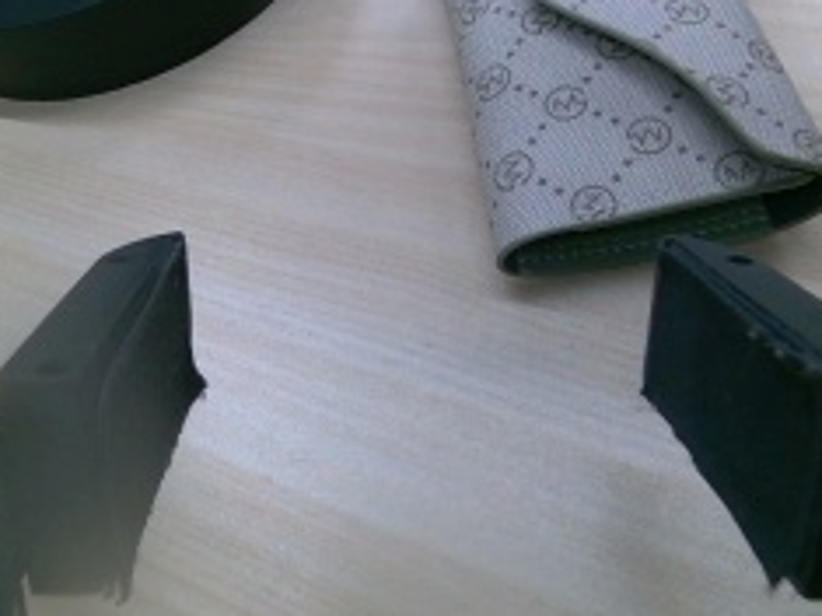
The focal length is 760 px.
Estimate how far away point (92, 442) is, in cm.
6.8
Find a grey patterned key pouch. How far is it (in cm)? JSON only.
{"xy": [648, 141], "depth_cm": 14.7}
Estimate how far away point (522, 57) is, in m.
0.16
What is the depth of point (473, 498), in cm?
13.9
